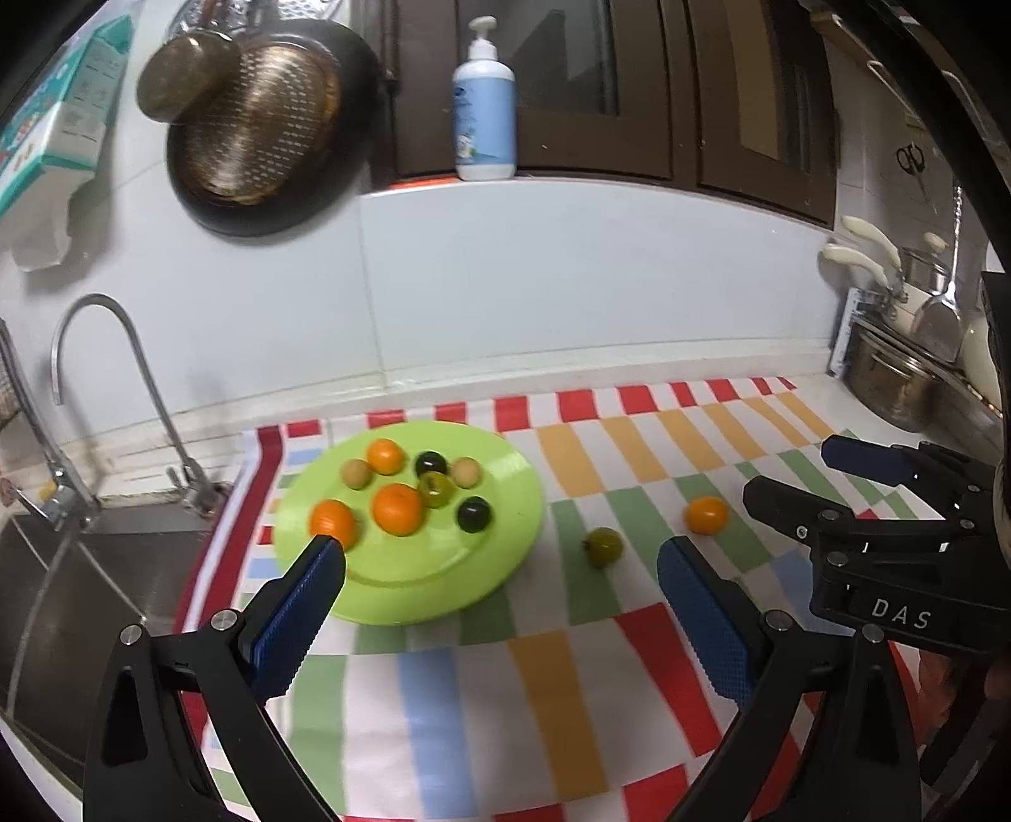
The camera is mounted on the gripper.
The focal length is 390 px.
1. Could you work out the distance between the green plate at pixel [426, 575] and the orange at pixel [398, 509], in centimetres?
5.1
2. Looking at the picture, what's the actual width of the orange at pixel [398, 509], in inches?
1.5
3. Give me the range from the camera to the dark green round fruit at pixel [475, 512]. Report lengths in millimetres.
276
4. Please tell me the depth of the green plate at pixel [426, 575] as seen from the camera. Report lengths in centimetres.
25.4
